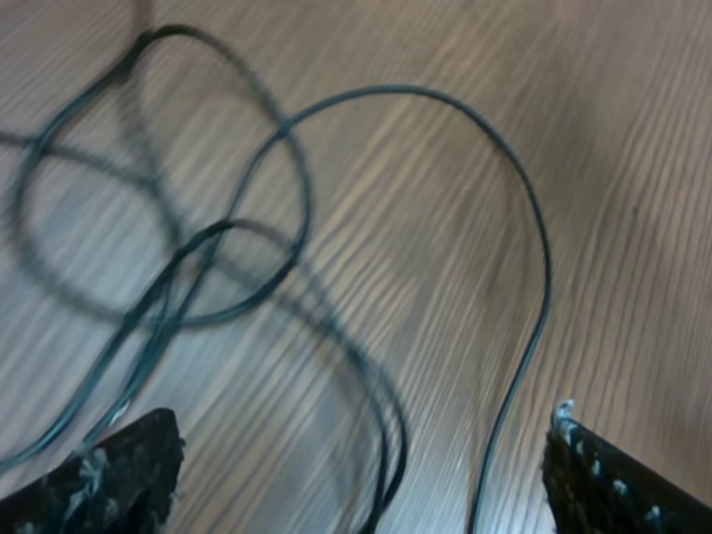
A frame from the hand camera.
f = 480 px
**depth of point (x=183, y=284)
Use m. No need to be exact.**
0.26 m or so.

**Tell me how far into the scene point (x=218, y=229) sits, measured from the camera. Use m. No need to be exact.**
About 0.27 m.

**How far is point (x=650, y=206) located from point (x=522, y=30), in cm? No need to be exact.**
approx 17 cm

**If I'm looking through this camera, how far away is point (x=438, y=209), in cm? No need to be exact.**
Close to 31 cm.

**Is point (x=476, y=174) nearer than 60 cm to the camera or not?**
yes

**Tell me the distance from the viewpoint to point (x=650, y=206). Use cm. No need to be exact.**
About 36 cm from the camera.

